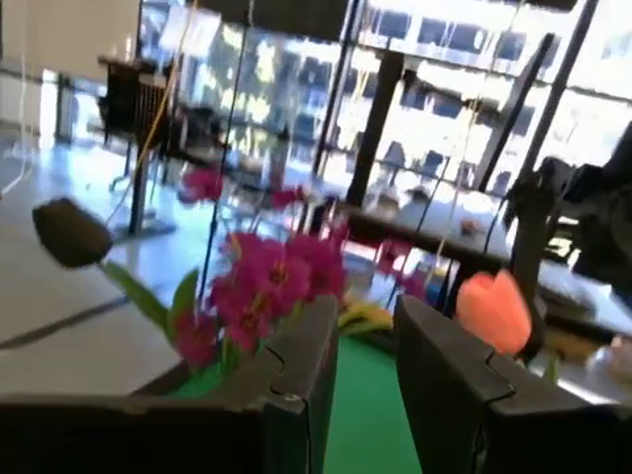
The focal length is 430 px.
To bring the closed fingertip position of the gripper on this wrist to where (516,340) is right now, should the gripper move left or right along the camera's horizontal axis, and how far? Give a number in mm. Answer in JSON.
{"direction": "right", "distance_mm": 100}

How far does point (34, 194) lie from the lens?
10.980 ft

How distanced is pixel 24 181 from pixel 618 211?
4.207 metres

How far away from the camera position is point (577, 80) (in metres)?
2.961

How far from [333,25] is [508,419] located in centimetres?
381.3

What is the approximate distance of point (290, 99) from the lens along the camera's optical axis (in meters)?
3.730

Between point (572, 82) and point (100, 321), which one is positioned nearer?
point (100, 321)

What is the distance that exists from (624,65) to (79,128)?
14.606ft

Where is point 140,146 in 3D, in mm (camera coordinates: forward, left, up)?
(2388, 984, 504)

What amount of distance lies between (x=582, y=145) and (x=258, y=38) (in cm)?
270.2

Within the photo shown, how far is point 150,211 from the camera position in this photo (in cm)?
369.7

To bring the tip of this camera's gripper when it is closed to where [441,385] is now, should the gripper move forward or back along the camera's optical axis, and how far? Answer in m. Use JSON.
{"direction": "back", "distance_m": 0.040}

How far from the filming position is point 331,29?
136.39 inches

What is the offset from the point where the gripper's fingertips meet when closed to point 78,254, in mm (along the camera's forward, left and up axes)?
(143, 152, 10)

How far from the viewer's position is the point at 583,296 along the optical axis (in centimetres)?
109.8

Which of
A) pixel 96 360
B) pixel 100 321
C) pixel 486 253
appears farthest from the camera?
pixel 100 321

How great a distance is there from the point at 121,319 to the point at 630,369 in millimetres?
3057

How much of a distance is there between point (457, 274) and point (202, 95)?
349.8 cm

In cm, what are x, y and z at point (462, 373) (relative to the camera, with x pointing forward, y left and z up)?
(6.5, -2.3, -2.1)

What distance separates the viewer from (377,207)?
1.175 metres

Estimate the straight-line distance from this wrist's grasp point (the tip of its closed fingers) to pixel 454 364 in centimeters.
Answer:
4.3

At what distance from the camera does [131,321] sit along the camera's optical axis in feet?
7.068

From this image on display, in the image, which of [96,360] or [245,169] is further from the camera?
[245,169]

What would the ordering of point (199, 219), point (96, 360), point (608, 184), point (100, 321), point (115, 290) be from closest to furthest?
1. point (608, 184)
2. point (96, 360)
3. point (100, 321)
4. point (115, 290)
5. point (199, 219)

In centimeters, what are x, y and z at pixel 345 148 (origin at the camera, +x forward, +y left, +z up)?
(368.7, -25.5, 76.6)

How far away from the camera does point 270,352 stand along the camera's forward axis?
7.3 cm

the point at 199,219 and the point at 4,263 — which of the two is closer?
the point at 4,263
